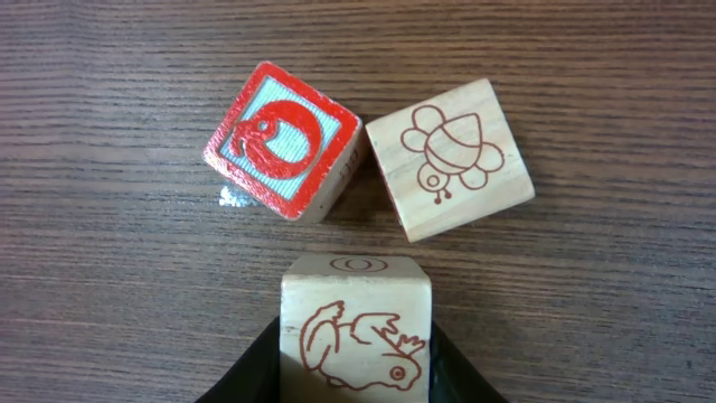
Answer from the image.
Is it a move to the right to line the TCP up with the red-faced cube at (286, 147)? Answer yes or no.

No.

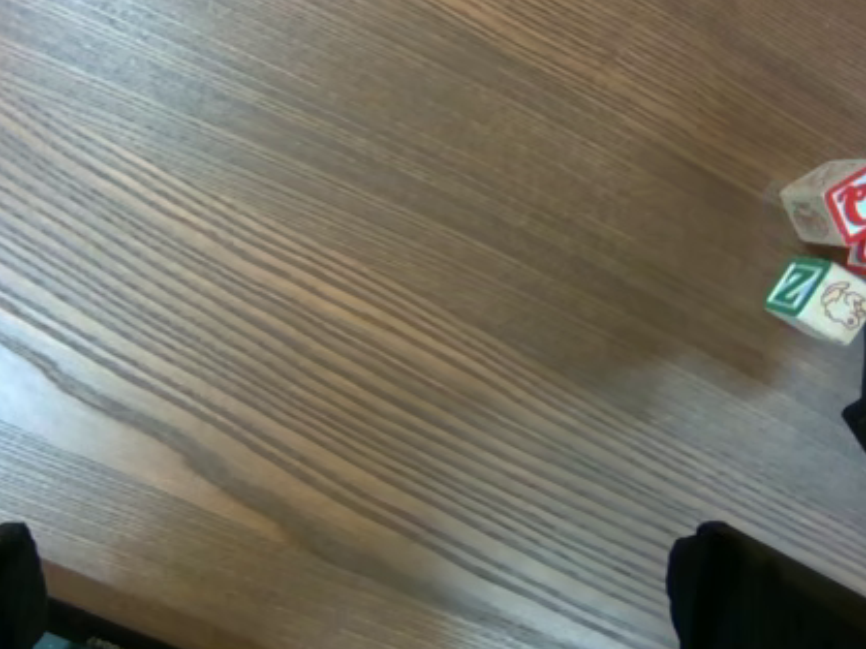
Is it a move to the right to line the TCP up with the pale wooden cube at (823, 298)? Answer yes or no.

Yes.

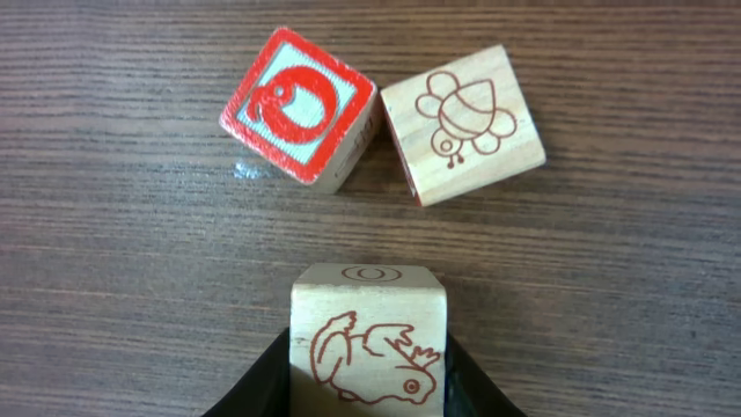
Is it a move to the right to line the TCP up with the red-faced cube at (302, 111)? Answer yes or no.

No.

